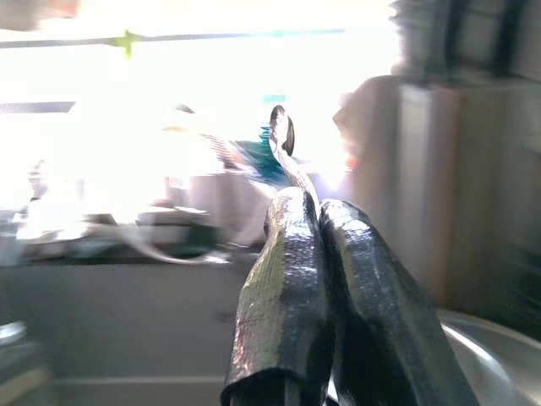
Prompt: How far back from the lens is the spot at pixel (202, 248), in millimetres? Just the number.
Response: 561

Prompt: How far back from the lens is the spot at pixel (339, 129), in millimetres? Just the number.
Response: 450

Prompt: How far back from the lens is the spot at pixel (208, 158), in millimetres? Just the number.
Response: 557

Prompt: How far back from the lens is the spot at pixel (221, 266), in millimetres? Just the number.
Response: 548

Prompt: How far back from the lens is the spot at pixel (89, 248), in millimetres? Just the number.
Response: 558

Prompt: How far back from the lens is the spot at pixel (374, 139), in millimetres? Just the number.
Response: 429

